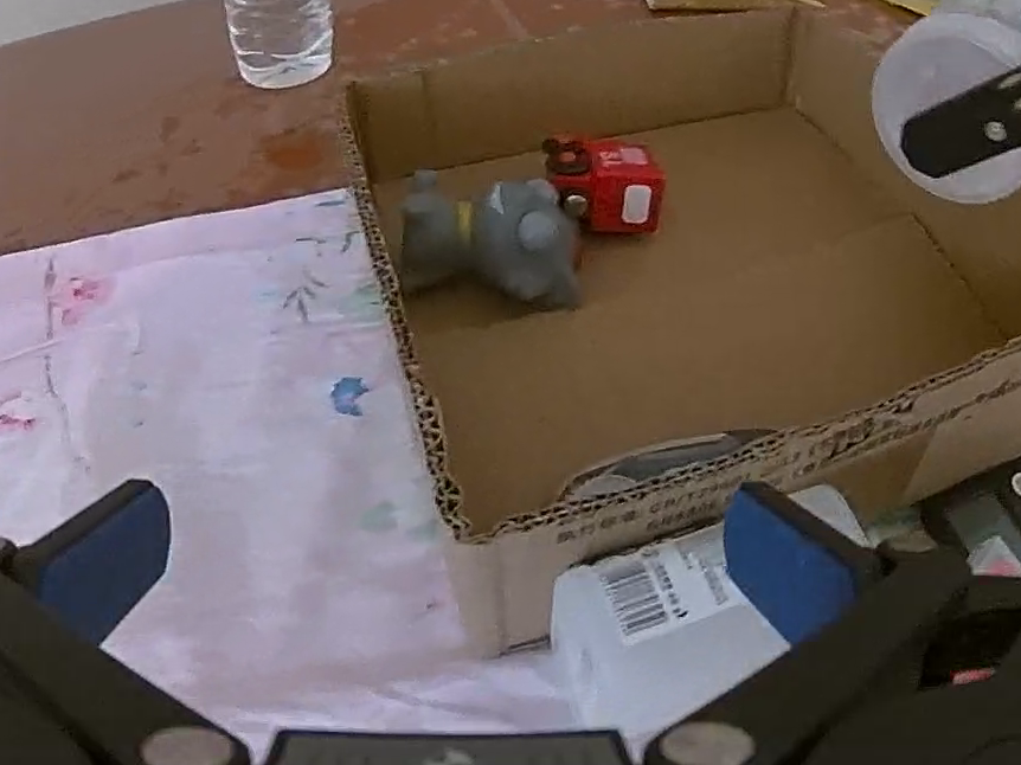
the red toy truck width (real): 0.047 metres
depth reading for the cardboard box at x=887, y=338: 0.328 metres
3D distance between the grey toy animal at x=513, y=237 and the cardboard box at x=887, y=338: 0.159 metres
